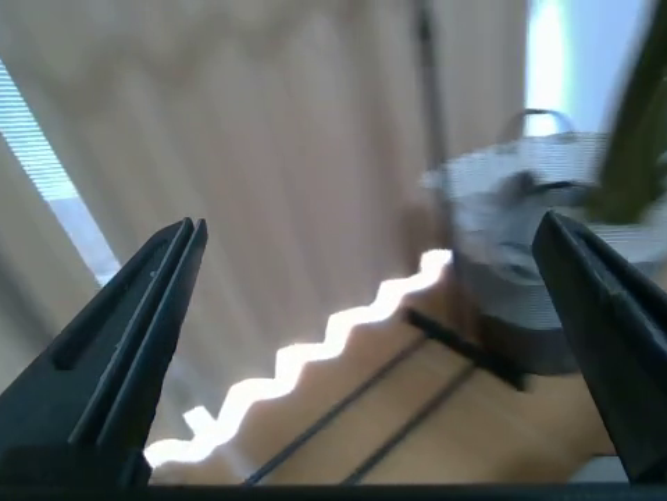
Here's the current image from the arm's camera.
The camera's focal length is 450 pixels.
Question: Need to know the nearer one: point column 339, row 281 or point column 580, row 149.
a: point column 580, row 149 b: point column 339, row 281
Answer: a: point column 580, row 149

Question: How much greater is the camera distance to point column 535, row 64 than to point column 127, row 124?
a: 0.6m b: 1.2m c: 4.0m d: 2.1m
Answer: a: 0.6m

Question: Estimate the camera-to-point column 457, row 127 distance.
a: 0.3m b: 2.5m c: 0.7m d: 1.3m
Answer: d: 1.3m

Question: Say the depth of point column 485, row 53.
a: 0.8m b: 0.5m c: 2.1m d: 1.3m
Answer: d: 1.3m

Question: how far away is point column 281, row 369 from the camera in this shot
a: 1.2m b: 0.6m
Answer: a: 1.2m

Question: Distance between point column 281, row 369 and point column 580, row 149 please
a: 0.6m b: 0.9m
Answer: b: 0.9m

